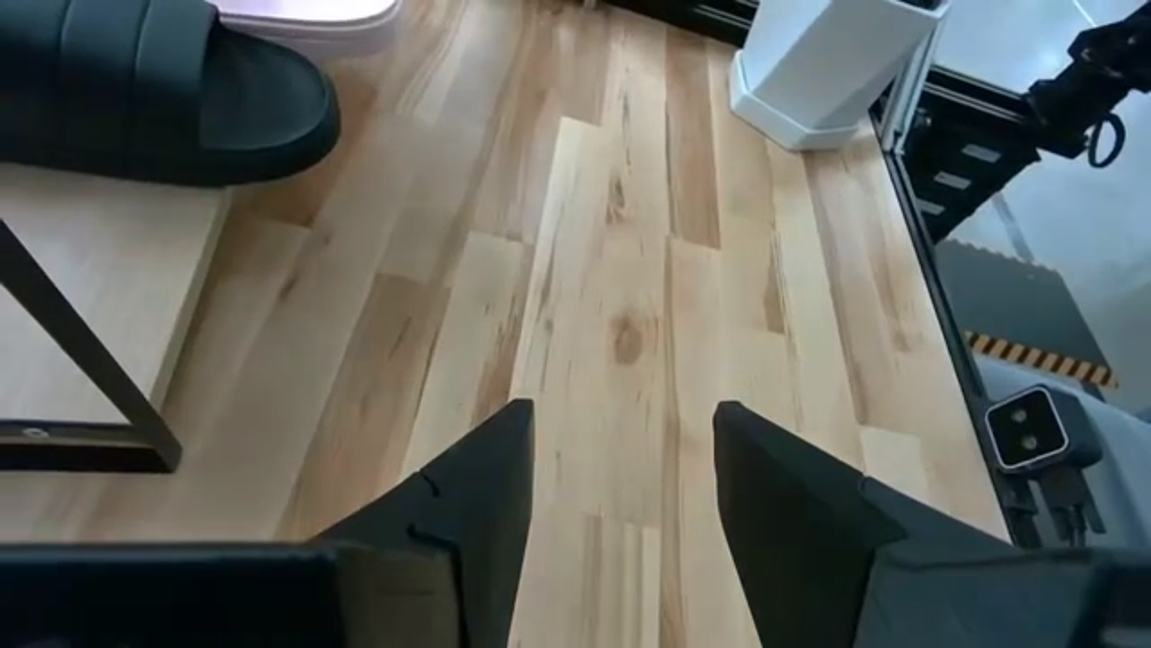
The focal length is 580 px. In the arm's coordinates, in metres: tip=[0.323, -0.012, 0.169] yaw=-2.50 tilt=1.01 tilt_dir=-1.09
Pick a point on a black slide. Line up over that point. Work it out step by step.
Black slide: pixel (150, 98)
Spot straight below the gripper: (494, 617)
Gap right in the image ≈ -0.177 m
Gap up in the image ≈ 0.173 m
Image right, in the arm's axes = (cos(yaw), sin(yaw)) = (cos(-2.50), sin(-2.50)) = (-0.801, -0.598)
Image up, in the arm's axes = (-sin(yaw), cos(yaw)) = (0.598, -0.801)
Move = gap right · image right + gap up · image up = -0.177 · (-0.801, -0.598) + 0.173 · (0.598, -0.801) = (0.245, -0.033) m
New position = tip + move = (0.323, -0.012) + (0.245, -0.033) = (0.568, -0.045) m
Distance to move = √(0.245² + (-0.033)²) = 0.247 m
Lined up before the move (within 0.02 m)? 0.247 ≥ 0.02, so no
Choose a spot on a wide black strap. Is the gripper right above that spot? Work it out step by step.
Wide black strap: pixel (101, 56)
Spot straight below the gripper: (494, 617)
Gap right in the image ≈ -0.193 m
Gap up in the image ≈ 0.179 m
Image right, in the arm's axes = (cos(yaw), sin(yaw)) = (cos(-2.50), sin(-2.50)) = (-0.801, -0.598)
Image up, in the arm's axes = (-sin(yaw), cos(yaw)) = (0.598, -0.801)
Move = gap right · image right + gap up · image up = -0.193 · (-0.801, -0.598) + 0.179 · (0.598, -0.801) = (0.262, -0.028) m
New position = tip + move = (0.323, -0.012) + (0.262, -0.028) = (0.585, -0.040) m
Distance to move = √(0.262² + (-0.028)²) = 0.263 m
Lined up (within 0.02 m)? 0.263 ≥ 0.02, so no
